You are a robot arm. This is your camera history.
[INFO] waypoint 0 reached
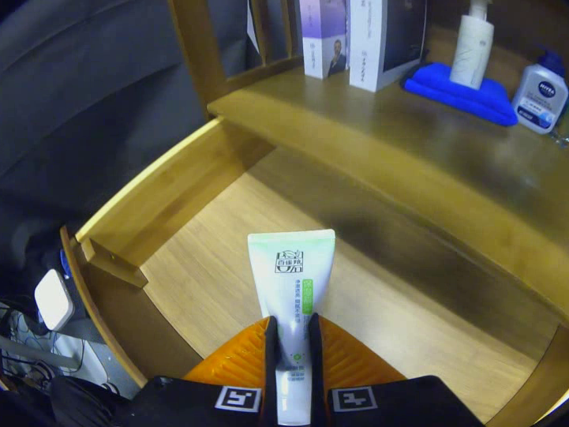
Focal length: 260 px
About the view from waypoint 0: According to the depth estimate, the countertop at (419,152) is 18 cm from the camera.
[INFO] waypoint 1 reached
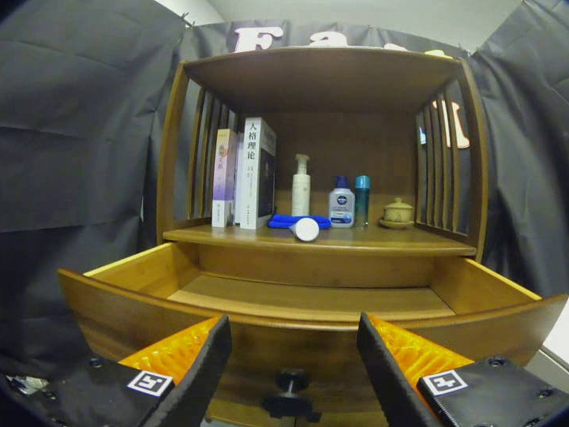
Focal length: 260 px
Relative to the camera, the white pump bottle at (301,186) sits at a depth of 62 cm.
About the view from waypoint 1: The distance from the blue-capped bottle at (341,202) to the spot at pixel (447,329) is 47 cm.
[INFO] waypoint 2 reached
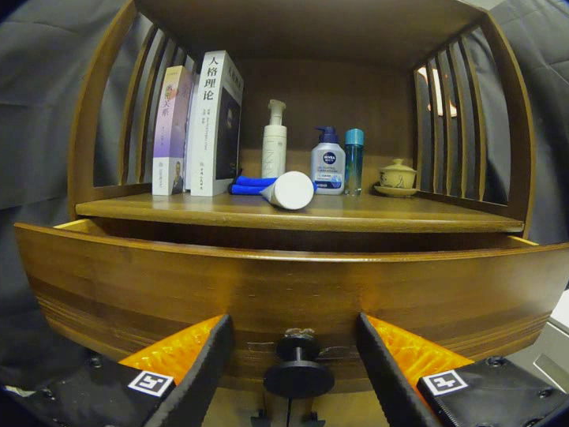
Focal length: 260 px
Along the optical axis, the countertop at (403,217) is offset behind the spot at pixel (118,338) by 8 cm.
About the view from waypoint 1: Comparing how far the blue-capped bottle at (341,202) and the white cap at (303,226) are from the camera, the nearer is the white cap.
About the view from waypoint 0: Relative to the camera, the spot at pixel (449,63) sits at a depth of 28 cm.
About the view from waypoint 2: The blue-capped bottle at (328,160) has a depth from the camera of 45 cm.
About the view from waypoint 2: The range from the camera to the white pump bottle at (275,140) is 45 cm.
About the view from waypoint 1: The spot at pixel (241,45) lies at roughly 122 cm from the camera.
